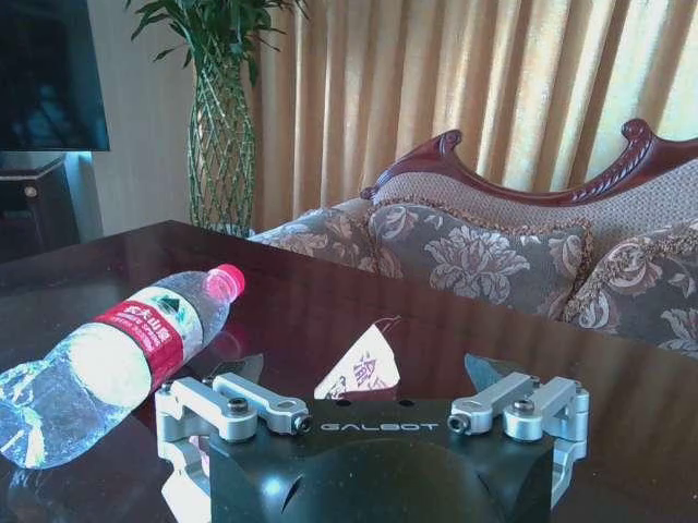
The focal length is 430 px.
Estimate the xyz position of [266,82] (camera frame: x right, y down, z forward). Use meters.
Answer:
(-0.448, -1.047, 2.438)

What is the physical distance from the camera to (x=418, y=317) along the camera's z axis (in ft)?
1.348

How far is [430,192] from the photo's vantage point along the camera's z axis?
1.539 metres

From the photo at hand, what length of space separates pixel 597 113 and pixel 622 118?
95 mm

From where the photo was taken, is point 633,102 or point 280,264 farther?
point 633,102

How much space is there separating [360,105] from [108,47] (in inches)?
52.46

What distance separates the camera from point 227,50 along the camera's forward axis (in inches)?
68.79

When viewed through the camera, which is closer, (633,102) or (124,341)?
(124,341)

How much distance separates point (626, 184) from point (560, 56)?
0.741 metres

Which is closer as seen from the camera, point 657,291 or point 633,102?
point 657,291

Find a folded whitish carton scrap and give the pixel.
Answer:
[364, 364]

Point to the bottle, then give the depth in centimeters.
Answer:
[108, 355], 24.3 centimeters

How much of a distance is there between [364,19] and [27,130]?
1648 millimetres

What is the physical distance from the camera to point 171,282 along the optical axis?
31.6 cm

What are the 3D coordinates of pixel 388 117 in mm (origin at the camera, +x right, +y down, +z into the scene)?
(229, -768, 2216)

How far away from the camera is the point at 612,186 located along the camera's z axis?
135.3cm

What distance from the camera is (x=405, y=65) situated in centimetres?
208.5

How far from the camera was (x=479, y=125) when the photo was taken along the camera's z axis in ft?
6.580

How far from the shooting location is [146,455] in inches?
9.57
